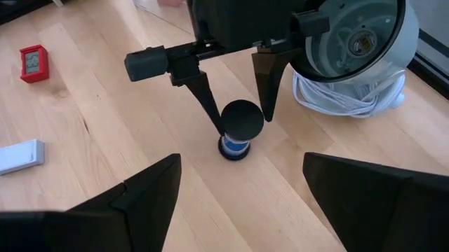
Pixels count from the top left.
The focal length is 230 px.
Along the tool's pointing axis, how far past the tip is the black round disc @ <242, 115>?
13.1 centimeters.
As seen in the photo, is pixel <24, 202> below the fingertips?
Yes.
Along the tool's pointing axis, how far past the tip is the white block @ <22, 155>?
18.5 centimeters.
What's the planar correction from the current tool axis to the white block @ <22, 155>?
29.3 centimeters left; 9.4 centimeters down.
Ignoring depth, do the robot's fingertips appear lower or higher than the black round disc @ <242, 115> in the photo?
Lower.
